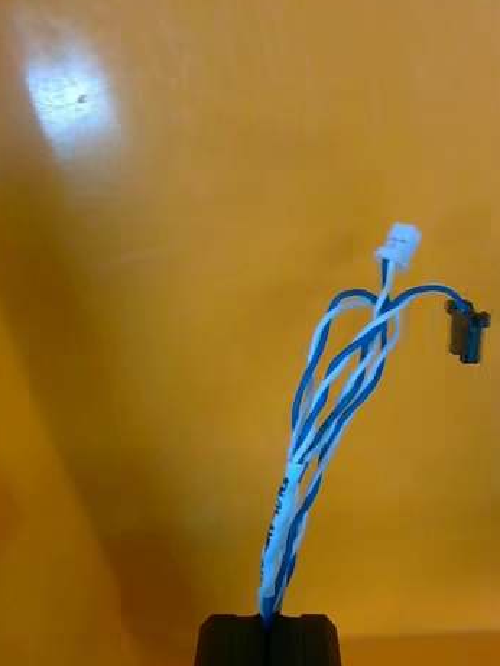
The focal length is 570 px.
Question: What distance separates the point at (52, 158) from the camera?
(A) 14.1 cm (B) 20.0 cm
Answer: A

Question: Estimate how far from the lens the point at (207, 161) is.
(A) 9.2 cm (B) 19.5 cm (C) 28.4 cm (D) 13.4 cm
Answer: D

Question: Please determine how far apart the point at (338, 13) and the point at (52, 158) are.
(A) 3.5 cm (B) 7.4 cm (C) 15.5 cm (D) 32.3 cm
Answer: B

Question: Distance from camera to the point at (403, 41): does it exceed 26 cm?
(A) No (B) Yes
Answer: A

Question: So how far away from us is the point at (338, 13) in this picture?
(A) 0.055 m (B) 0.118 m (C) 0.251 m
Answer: B

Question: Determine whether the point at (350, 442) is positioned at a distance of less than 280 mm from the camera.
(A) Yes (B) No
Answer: A

